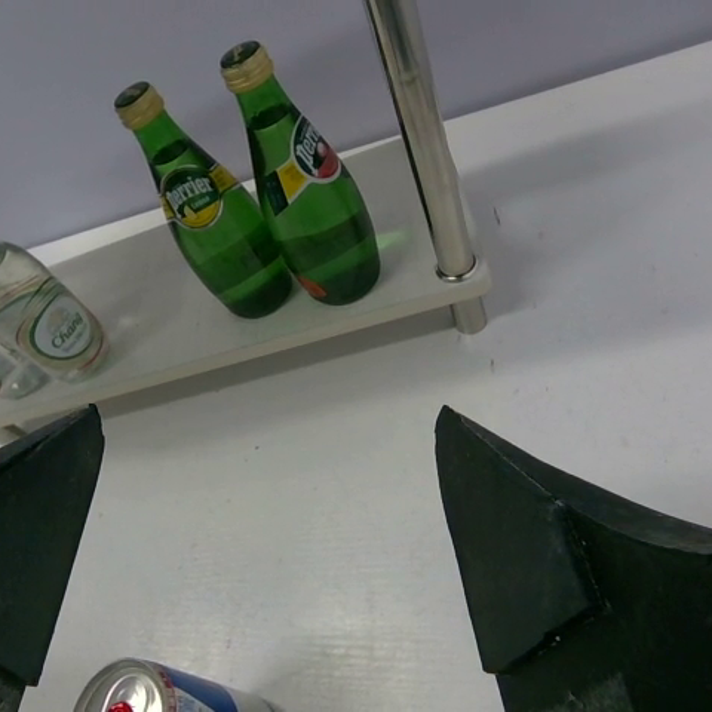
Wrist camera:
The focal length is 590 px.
The green bottle at (x=226, y=244) measures 2.1 inches across.
Along its longest axis, the green bottle at (x=226, y=244) measures 7.3 inches.
The direct distance between the green bottle at (x=226, y=244) and the can at (x=128, y=686) works out to 10.7 inches.
